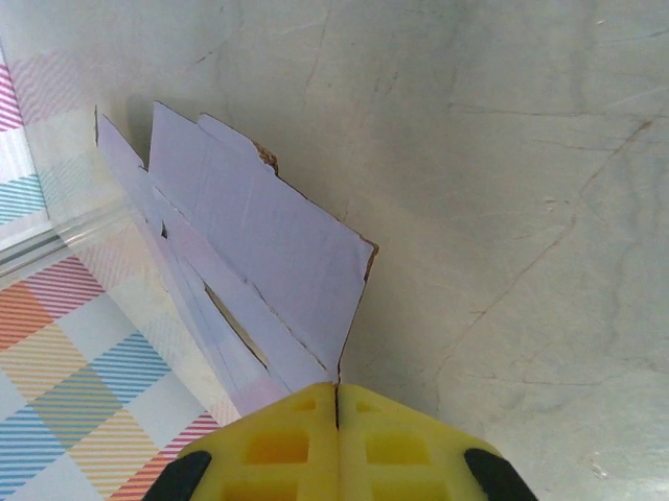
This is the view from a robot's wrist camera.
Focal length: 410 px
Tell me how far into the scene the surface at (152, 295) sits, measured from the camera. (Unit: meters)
That's 0.490 meters.
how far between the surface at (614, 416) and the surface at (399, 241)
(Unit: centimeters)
Looks like 11.5 centimeters.
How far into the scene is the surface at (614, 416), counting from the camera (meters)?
It's roughly 0.168 meters from the lens.
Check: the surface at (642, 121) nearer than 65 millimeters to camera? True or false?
False
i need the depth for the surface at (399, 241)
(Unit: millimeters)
It's 195 millimeters away.
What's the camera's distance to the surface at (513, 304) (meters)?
0.172 meters or so.
